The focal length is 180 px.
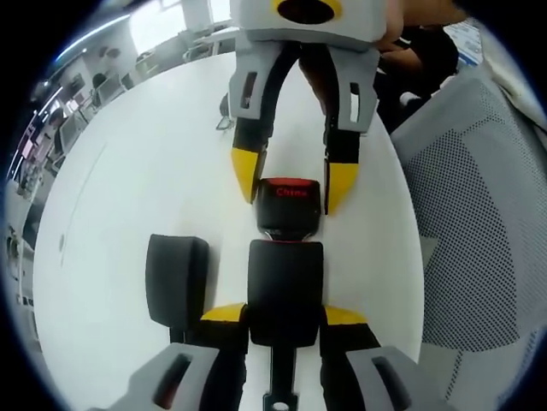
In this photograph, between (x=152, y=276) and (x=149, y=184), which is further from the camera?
(x=149, y=184)

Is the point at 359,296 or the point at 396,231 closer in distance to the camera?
the point at 359,296

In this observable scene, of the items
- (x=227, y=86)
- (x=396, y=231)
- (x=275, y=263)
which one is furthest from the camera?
(x=227, y=86)

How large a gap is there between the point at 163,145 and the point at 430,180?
354 mm

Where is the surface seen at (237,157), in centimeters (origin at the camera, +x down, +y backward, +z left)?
(-4.4, -12.3, 3.1)

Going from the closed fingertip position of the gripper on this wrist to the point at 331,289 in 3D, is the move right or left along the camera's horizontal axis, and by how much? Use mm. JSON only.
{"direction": "right", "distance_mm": 37}

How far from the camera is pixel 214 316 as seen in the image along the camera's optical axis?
0.083m

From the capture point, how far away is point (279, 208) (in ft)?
0.429

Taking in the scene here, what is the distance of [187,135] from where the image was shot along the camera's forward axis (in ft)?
0.670

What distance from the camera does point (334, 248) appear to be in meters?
0.146

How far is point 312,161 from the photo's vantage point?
0.593 ft

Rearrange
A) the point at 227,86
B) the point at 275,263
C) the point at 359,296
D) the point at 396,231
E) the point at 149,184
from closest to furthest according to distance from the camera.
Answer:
the point at 275,263
the point at 359,296
the point at 396,231
the point at 149,184
the point at 227,86

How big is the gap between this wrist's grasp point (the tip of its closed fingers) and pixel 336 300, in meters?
0.044

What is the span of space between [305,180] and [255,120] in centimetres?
5.9

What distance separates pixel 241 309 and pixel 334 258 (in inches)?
3.37

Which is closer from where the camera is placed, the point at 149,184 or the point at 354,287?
the point at 354,287

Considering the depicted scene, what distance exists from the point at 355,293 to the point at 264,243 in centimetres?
8.7

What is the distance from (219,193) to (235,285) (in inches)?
3.46

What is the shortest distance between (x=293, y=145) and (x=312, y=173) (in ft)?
0.138

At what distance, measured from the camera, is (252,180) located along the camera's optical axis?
0.436 feet

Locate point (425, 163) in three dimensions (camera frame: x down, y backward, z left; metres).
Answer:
(-0.069, -0.168, -0.184)

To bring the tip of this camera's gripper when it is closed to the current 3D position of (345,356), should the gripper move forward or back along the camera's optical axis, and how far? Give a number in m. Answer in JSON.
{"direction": "back", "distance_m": 0.064}

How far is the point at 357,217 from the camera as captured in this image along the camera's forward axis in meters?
0.156

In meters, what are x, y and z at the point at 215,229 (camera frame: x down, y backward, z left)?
(0.010, -0.153, 0.057)

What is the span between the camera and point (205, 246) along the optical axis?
0.136 meters

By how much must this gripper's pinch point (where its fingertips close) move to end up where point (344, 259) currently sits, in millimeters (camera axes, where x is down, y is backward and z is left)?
(-24, -26, -50)

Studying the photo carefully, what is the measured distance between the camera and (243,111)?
0.352 ft
